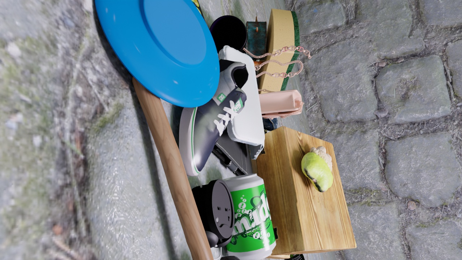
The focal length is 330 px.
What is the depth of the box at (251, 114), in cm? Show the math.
Endpoints: (237, 50), (252, 159)
Physical size ≈ 23.4 cm
Apparent size = sqrt((252 - 237)^2 + (159 - 50)^2) = 110 px
Distance from the camera = focal length * physical size / apparent size = 330 * 23.4 / 110 = 70.2 cm
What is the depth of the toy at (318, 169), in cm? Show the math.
Endpoints: (320, 146), (320, 192)
Physical size ≈ 10.5 cm
Apparent size = 192 - 146 = 46 px
Distance from the camera = focal length * physical size / apparent size = 330 * 10.5 / 46 = 75.3 cm
